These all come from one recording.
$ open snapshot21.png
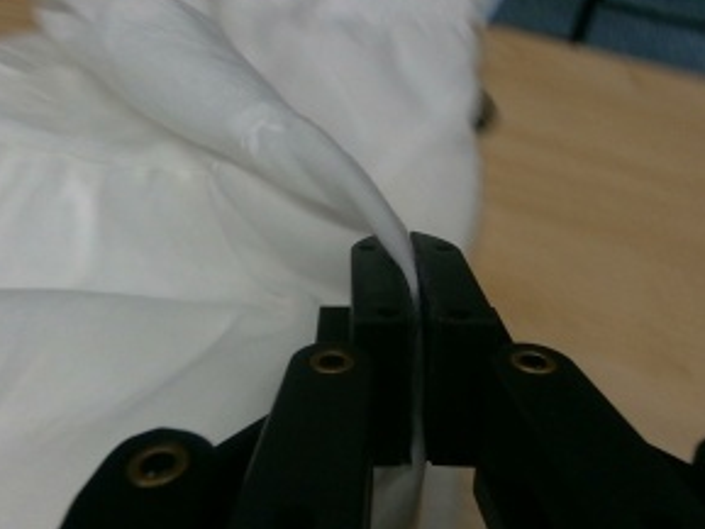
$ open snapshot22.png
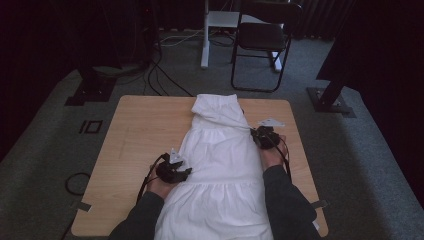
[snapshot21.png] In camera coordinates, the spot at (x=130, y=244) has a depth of 20.5 cm.
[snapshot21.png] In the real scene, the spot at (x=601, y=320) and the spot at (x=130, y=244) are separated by 18.3 cm, point to point.
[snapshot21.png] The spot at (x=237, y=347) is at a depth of 18.5 cm.
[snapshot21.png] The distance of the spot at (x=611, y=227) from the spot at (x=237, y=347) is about 16.5 cm.
